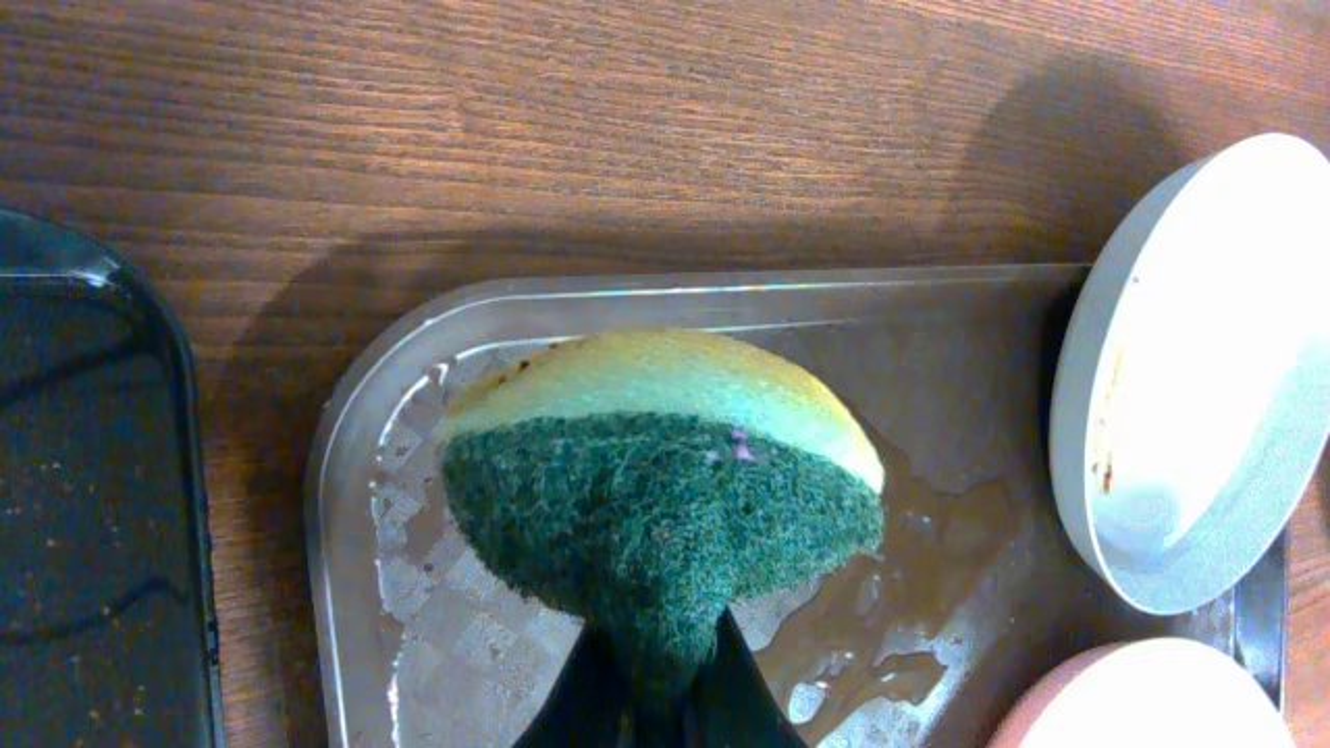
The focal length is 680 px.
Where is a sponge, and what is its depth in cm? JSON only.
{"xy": [661, 466], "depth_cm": 7.9}
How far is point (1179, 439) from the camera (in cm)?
29.5
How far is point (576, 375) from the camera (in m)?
0.087
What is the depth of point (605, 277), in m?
0.178
